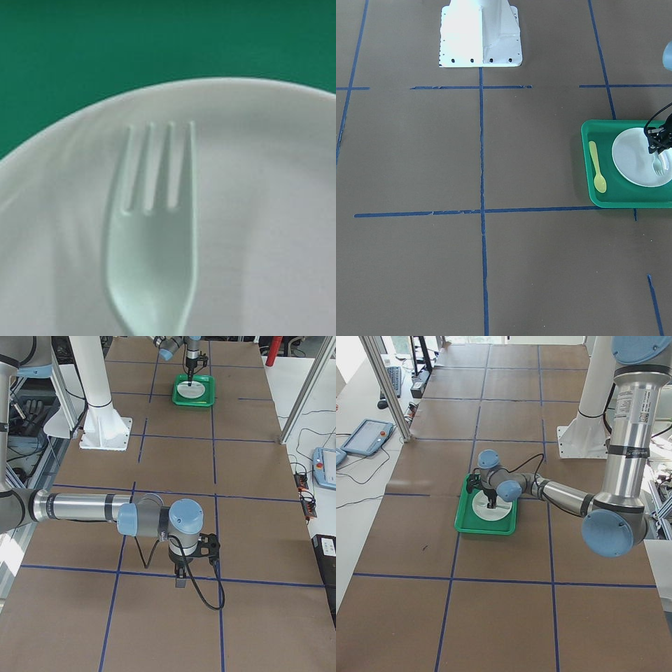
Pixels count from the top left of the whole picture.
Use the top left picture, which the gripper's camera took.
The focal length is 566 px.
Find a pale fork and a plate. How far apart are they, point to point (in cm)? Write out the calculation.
Pale fork: pixel (150, 253), depth ~ 15.8 cm
Plate: pixel (309, 253), depth ~ 16.9 cm
Difference across the image ~ 4.8 cm
Depth difference = 16.9 - 15.8 = 1.1 cm
Distance = sqrt(difference across the image**2 + depth difference**2) = sqrt(4.8**2 + 1.1**2) = 4.9 cm
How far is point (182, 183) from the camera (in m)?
0.161
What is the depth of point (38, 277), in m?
0.164
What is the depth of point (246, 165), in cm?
16.6
